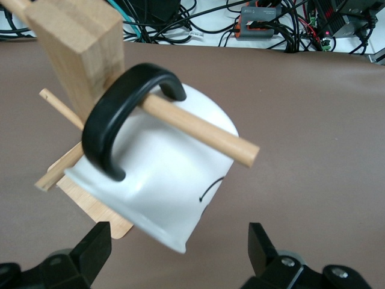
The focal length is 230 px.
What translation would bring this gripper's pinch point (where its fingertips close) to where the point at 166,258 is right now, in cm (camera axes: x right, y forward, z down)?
(-3.6, 22.0, 12.2)

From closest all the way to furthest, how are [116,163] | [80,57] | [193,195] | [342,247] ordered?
1. [80,57]
2. [116,163]
3. [193,195]
4. [342,247]

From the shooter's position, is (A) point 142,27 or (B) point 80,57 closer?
(B) point 80,57

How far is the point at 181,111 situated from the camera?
0.345 ft

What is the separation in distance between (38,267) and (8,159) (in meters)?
0.352

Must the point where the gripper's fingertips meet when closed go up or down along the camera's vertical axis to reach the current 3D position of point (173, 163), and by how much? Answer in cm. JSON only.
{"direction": "up", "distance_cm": 5.3}

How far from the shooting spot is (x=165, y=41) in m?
0.517

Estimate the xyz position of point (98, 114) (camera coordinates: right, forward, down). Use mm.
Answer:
(-40, 97, -14)

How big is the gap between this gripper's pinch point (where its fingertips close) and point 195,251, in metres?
0.263

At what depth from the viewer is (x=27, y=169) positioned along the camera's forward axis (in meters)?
0.371

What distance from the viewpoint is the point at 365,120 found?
584 millimetres

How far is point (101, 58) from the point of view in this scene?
0.097m

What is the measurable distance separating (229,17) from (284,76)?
20.3 centimetres

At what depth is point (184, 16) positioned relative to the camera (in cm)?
53.9

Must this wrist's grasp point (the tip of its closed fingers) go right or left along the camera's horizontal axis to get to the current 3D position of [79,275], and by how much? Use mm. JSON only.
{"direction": "left", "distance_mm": 34}

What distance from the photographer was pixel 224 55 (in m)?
0.531

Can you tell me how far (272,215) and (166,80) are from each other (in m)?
0.411

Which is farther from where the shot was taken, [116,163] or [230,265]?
[230,265]

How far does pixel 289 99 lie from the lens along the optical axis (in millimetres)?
543

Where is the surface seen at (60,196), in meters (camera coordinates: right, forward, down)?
(-0.215, 0.372, 0.079)

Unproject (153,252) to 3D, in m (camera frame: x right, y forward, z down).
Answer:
(-0.067, 0.383, 0.174)

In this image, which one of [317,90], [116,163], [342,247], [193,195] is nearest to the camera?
[116,163]

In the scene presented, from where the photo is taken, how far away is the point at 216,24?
56.1cm

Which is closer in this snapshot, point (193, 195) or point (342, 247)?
point (193, 195)

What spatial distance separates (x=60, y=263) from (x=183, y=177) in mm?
70

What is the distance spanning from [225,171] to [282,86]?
0.460 meters
